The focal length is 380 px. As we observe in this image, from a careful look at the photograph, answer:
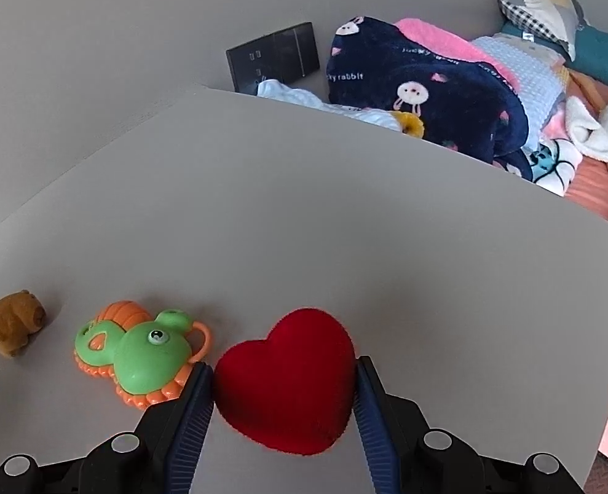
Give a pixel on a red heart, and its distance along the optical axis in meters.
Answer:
(288, 386), 0.103 meters

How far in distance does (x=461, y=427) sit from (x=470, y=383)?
0.022 m

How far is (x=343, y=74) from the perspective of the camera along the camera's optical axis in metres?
0.512

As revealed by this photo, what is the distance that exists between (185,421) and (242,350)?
3.1 centimetres

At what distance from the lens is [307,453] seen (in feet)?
0.341

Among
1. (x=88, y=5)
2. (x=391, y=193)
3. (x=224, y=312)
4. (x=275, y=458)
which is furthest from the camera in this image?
(x=88, y=5)

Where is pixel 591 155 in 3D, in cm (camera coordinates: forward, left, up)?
(66.0, -65.7, 22.2)

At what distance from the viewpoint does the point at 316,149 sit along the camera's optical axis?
0.997ft

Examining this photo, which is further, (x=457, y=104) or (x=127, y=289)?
(x=457, y=104)

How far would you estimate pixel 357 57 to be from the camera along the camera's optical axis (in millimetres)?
496

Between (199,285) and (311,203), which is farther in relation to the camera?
(311,203)

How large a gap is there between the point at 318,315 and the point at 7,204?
377mm

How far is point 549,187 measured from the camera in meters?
0.578

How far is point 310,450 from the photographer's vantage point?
0.102 metres

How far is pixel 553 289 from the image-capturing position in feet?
0.602

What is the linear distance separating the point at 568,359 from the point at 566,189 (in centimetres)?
61.6

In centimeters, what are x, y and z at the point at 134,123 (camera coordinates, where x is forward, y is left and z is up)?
(39.9, 19.7, 14.9)

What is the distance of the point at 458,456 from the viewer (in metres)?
0.068
